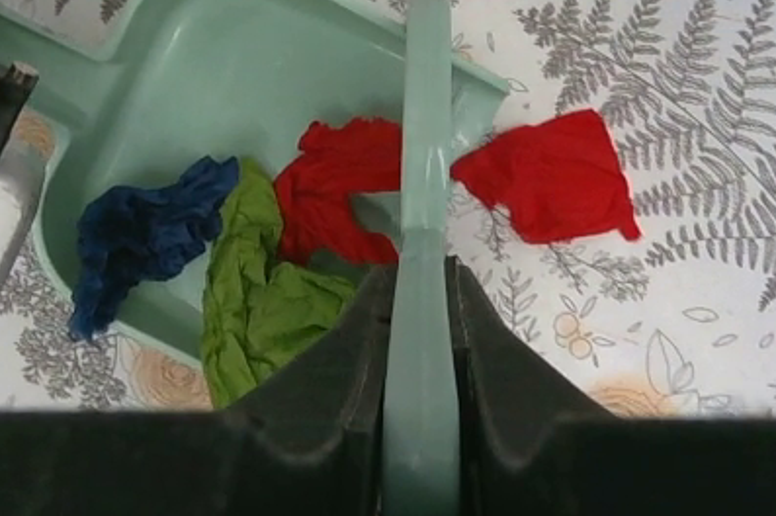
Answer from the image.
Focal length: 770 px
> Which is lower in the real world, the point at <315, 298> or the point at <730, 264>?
The point at <730, 264>.
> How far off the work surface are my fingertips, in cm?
13.8 cm.
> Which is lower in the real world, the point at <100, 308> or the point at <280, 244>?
The point at <280, 244>.
